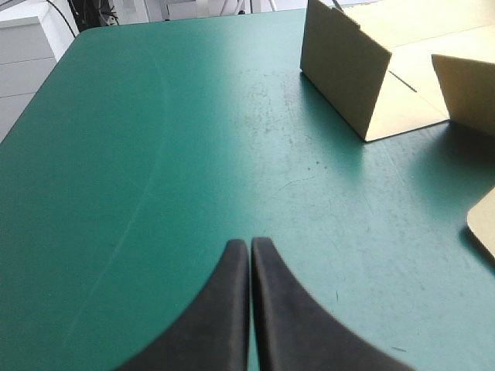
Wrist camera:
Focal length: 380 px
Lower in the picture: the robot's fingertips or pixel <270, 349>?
pixel <270, 349>
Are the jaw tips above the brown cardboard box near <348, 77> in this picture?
no
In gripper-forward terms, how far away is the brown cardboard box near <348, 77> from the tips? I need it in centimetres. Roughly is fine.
32
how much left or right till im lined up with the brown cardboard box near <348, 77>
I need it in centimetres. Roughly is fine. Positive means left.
-11
